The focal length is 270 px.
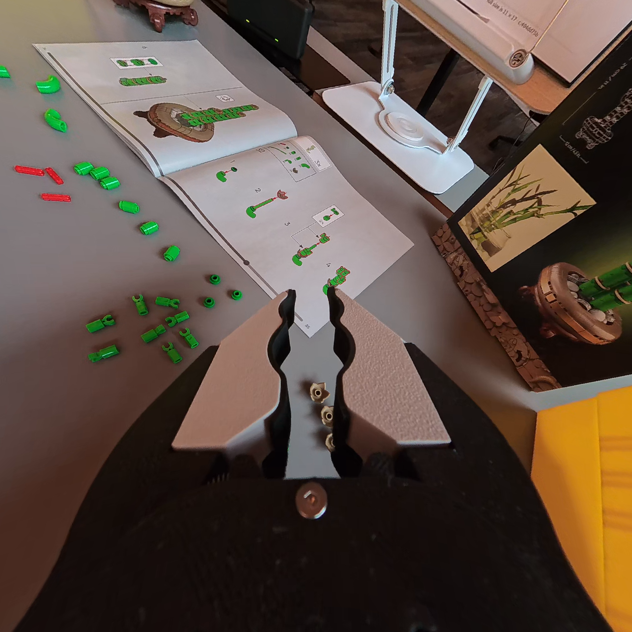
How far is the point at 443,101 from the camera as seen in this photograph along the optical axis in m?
2.469

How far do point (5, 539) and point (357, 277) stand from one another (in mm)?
262

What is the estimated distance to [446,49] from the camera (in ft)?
10.612

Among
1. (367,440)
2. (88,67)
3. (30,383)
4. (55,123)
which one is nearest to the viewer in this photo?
(367,440)

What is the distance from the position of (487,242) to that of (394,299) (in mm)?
106

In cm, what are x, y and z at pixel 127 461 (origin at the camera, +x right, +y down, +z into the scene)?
(-4.3, 3.3, 6.0)

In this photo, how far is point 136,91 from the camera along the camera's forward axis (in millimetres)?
269

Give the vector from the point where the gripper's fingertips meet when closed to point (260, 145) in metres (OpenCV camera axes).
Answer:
(-0.059, -0.173, 0.137)

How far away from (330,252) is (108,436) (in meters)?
0.211

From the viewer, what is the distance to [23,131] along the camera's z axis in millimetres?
212

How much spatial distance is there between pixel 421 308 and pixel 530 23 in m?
0.251

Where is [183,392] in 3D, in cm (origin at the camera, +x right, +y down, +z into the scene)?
(-3.8, 2.2, 7.7)

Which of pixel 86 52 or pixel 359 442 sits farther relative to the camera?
pixel 86 52

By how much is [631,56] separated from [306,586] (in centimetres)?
30.5

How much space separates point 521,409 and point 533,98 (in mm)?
282

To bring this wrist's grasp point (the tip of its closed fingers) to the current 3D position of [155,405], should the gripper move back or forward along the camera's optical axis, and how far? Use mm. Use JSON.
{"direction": "back", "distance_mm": 80}

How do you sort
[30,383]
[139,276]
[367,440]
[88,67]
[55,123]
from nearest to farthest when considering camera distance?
[367,440] < [30,383] < [139,276] < [55,123] < [88,67]

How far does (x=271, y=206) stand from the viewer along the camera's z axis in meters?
0.256

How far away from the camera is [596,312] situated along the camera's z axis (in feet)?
0.653

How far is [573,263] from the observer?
0.204m

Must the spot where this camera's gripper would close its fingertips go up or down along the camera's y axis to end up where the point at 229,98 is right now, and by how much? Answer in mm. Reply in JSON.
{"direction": "up", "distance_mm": 239}

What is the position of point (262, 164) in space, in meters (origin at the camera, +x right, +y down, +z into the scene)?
(-0.055, -0.154, 0.270)

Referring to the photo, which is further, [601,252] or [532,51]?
[532,51]

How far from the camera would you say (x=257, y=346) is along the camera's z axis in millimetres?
95

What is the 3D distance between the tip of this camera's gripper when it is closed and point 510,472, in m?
0.115

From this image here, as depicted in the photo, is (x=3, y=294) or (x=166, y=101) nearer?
(x=3, y=294)

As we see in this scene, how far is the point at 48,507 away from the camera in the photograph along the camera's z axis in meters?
0.128
